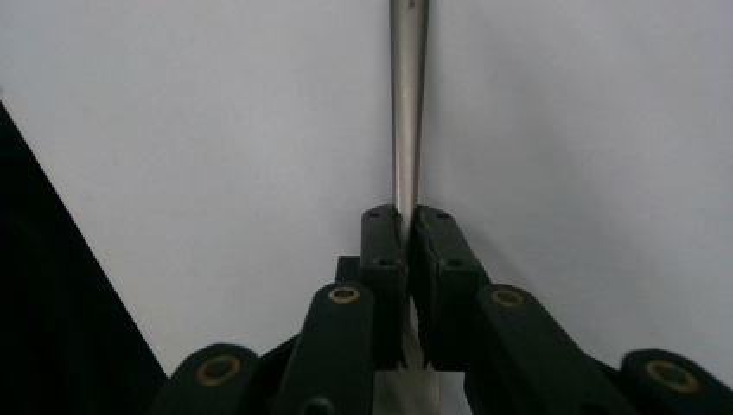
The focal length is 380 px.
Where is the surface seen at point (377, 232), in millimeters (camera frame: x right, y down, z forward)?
(3, 6, 86)

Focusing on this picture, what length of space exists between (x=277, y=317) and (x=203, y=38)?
0.312 feet

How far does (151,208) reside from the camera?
0.405ft

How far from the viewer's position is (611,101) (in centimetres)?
11.3

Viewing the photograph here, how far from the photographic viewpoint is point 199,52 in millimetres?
125

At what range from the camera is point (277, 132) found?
0.398ft

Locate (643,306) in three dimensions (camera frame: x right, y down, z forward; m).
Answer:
(0.082, 0.029, 0.110)

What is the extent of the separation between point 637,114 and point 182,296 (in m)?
0.15

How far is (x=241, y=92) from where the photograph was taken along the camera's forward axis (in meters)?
0.12

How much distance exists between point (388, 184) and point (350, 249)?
0.02m

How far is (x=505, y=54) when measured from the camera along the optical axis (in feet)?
0.38

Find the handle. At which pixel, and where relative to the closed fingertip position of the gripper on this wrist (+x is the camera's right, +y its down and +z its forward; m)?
(407, 95), offset (0.001, -0.034, -0.019)

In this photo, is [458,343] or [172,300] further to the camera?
[172,300]

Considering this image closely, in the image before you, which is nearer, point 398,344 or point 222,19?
point 398,344

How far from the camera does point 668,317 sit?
0.11m

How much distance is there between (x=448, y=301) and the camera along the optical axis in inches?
2.90

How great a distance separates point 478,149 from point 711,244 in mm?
72
